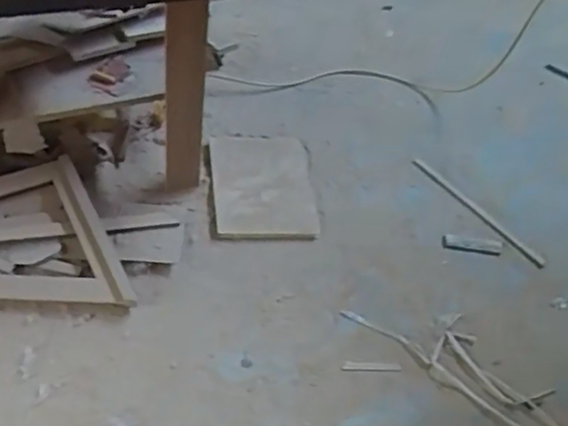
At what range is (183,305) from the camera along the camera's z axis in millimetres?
1426

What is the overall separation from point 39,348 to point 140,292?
0.858ft

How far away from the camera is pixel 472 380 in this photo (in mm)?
1380

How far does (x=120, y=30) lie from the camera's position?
5.357 ft

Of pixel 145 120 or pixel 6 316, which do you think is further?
pixel 145 120

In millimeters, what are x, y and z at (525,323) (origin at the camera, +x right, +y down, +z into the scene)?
(561, 260, 1511)

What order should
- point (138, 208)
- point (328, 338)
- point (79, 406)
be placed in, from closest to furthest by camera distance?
point (79, 406)
point (328, 338)
point (138, 208)

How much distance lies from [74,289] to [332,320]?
23.51 inches

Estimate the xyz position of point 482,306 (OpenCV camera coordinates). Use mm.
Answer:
(475, 228, 1551)

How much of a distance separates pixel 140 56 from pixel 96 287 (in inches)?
24.30

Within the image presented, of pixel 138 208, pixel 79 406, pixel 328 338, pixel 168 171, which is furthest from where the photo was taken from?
pixel 168 171

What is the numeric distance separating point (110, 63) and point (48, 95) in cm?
17.9

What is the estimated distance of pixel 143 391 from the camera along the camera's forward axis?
4.098ft

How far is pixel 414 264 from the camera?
1650 mm

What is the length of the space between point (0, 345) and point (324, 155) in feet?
3.515

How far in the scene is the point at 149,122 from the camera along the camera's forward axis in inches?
73.54

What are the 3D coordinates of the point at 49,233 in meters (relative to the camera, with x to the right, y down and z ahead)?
(-0.574, 0.049, 1.485)

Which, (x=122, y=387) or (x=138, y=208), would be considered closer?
(x=122, y=387)

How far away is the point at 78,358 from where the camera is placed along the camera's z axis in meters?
1.286

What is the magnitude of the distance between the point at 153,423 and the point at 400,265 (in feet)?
2.512

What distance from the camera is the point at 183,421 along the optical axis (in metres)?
1.212

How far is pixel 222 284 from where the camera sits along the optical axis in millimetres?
1475

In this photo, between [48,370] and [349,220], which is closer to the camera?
[48,370]
